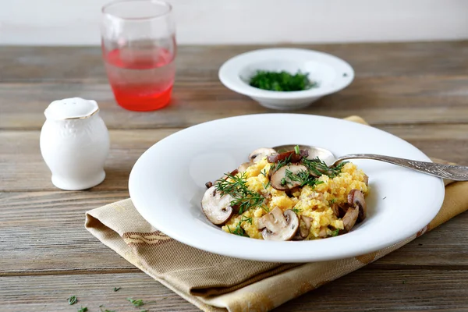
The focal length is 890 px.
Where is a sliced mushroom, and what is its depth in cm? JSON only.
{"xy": [288, 156], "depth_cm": 78.7}
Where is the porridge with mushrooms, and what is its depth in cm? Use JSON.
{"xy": [287, 197], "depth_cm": 75.2}
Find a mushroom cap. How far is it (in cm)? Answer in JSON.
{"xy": [279, 225], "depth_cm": 72.6}
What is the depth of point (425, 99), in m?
1.11
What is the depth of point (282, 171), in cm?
77.0
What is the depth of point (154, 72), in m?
1.05
